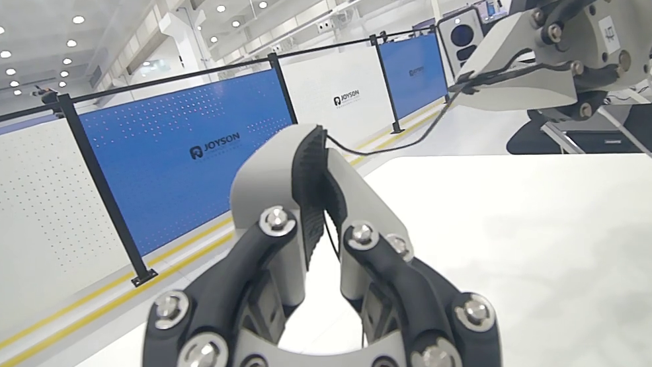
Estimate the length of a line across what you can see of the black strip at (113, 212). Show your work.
Real size ≈ 113.7 cm
Edge pixels: (58, 99), (146, 281)
Apparent size = sqrt((146 - 58)^2 + (281 - 99)^2) = 202 px
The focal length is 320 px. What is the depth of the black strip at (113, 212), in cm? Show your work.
Depth = focal length * real size / apparent size = 320 * 113.7 / 202 = 180.1 cm
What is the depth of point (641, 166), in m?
0.441
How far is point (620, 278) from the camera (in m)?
0.283
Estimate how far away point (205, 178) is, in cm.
218.8
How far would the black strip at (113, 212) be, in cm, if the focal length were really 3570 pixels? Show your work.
Depth = focal length * real size / apparent size = 3570 * 113.7 / 202 = 2009.5 cm
